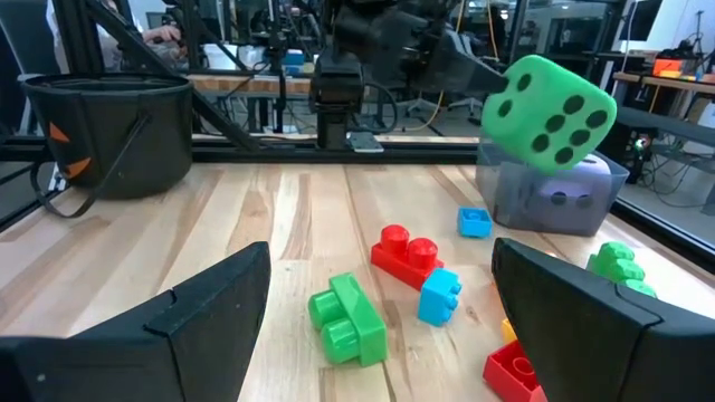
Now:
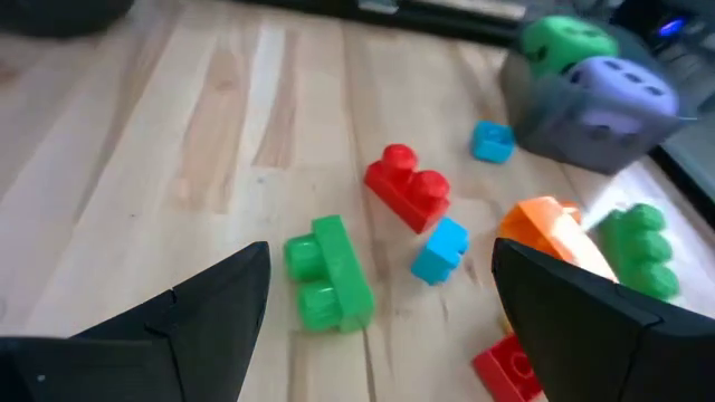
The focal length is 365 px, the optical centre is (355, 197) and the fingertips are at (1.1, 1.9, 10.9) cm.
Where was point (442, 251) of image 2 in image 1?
[438, 289]
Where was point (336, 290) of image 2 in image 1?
[354, 323]
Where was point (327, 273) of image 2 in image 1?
[345, 312]
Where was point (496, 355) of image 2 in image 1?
[499, 360]
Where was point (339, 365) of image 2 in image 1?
[363, 389]
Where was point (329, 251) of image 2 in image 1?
[344, 296]
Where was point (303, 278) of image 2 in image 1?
[326, 320]
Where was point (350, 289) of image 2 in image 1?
[363, 318]
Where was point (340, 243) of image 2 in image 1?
[352, 290]
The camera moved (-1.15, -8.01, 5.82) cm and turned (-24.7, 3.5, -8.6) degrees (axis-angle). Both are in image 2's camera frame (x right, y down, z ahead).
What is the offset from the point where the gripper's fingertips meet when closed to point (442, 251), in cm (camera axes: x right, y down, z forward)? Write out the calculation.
Match in image 1: (438, 289)
Lens distortion: small
Corrected for the turn = (438, 289) rotated by (24.7, -3.5, 8.6) degrees = (411, 139)
Shift in y = 139 − 251 = -112 px
Pixels from centre = 139 − 197 = -58 px
Depth = (focal length × move down − pixels from centre × move ahead) / shift = (365 × (-8.01) − (-58) × 5.82) / (-112) = (-2923.65 − (-337.56)) / (-112) = -2586.09 / (-112) = 23.1 cm
Right of the camera = (x − centre x) × depth / focal length = (442 − 355) × 23.1 / 365 = 5.5 cm
Down from the camera = (y − centre y) × depth / focal length = (251 − 197) × 23.1 / 365 = 3.4 cm
From the fingertips = (right, down, depth) − fingertips = (5.5, 3.4, 23.1) − (1.1, 1.9, 10.9) = (4.4, 1.5, 12.2) cm
If I closed now, would that point be between the fingertips? no
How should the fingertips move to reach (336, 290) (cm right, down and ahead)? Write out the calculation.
Match in image 1: (354, 323)
Lens distortion: small
Corrected for the turn = (354, 323) rotated by (24.7, -3.5, 8.6) degrees = (326, 158)
Shift in y = 158 − 290 = -132 px
Pixels from centre = 158 − 197 = -39 px
Depth = (focal length × move down − pixels from centre × move ahead) / shift = (365 × (-8.01) − (-39) × 5.82) / (-132) = (-2923.65 − (-226.98)) / (-132) = -2696.67 / (-132) = 20.4 cm
Right of the camera = (x − centre x) × depth / focal length = (336 − 355) × 20.4 / 365 = -1.1 cm
Down from the camera = (y − centre y) × depth / focal length = (290 − 197) × 20.4 / 365 = 5.2 cm
From the fingertips = (right, down, depth) − fingertips = (-1.1, 5.2, 20.4) − (1.1, 1.9, 10.9) = (-2.2, 3.3, 9.5) cm
If I closed now, would that point be between the fingertips? no
